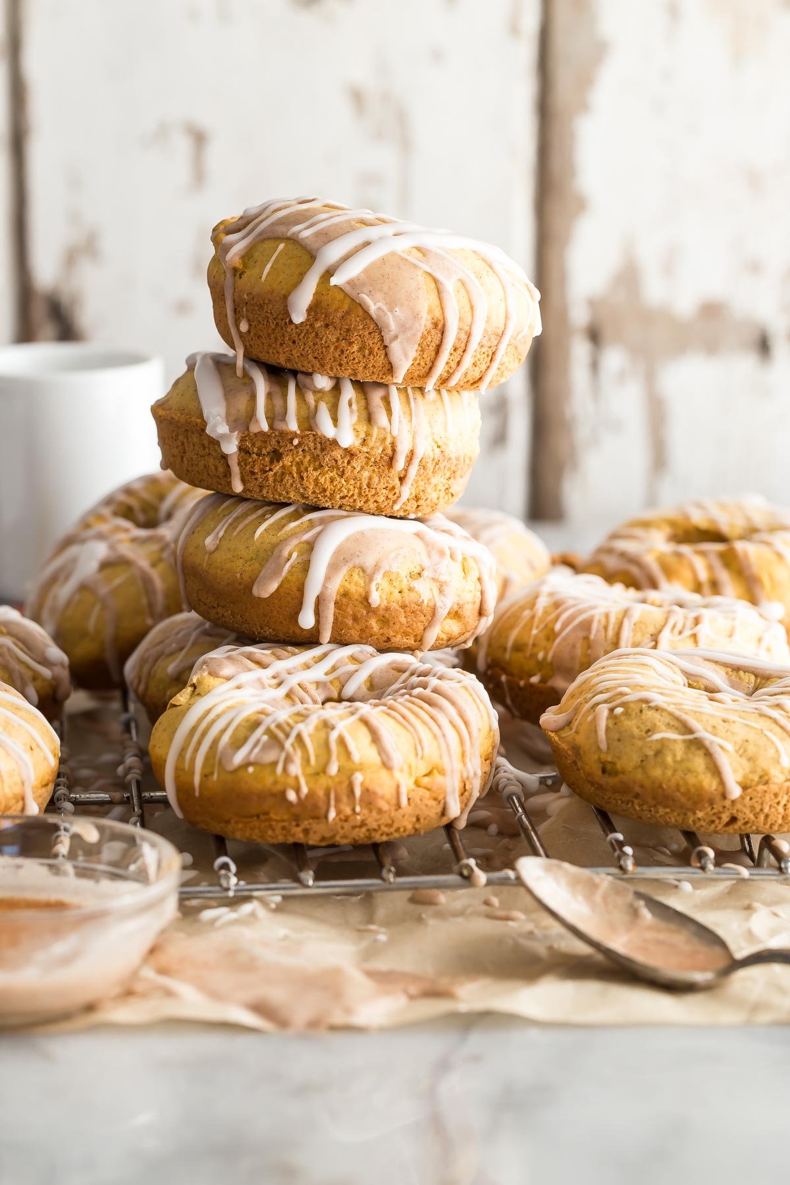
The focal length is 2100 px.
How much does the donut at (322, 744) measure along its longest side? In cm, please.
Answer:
7.9
